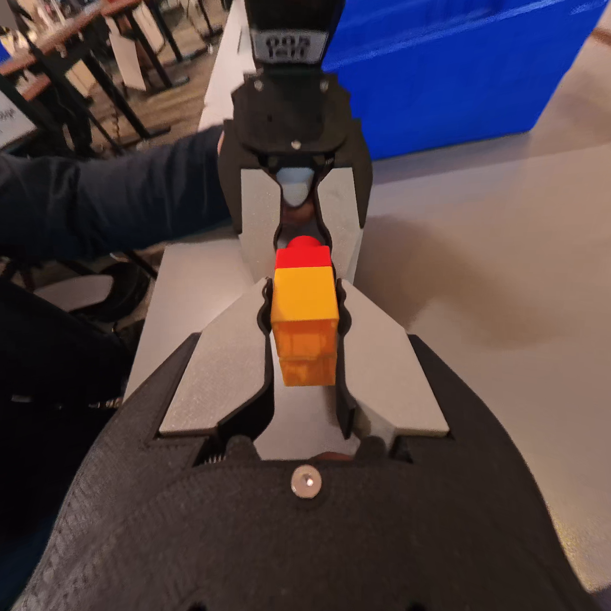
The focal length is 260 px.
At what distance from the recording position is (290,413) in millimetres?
188

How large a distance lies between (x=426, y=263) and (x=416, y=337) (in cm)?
15.5

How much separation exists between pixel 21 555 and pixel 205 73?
4430mm

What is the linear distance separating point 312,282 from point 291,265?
0.056 ft

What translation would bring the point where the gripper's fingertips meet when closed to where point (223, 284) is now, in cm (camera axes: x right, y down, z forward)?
(-8.6, -0.8, 11.8)

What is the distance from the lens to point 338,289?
0.409ft

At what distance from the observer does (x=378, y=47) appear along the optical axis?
0.358 meters

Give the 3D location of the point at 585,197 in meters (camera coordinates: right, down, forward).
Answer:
(0.238, -0.091, 0.218)

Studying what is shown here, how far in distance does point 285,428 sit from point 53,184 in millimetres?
387

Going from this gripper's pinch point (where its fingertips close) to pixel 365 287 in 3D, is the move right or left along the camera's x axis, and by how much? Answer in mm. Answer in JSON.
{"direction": "right", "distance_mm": 54}

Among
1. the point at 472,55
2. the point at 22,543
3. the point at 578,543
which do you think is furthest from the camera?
the point at 22,543

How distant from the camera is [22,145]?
23.05 inches

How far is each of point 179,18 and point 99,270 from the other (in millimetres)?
5721

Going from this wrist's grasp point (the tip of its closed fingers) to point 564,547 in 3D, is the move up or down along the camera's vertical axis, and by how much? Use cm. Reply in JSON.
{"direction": "down", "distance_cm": 13.2}

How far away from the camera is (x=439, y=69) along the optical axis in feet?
0.742

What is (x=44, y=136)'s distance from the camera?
0.595 meters

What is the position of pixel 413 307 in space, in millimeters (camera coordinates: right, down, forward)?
(87, 2, 206)

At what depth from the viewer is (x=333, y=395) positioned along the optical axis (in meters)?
0.187

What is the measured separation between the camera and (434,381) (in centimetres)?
7.6

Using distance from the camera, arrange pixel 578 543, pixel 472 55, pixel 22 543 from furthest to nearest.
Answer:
pixel 22 543 → pixel 472 55 → pixel 578 543

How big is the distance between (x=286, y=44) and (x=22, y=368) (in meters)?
0.409

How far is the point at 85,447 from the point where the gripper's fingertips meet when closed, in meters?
0.380

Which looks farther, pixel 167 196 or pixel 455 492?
pixel 167 196

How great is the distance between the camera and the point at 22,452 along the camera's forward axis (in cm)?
27.3

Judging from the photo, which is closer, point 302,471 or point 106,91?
point 302,471

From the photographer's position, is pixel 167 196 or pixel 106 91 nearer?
pixel 167 196

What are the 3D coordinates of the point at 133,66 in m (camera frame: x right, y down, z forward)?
(-1.959, -2.711, 2.914)
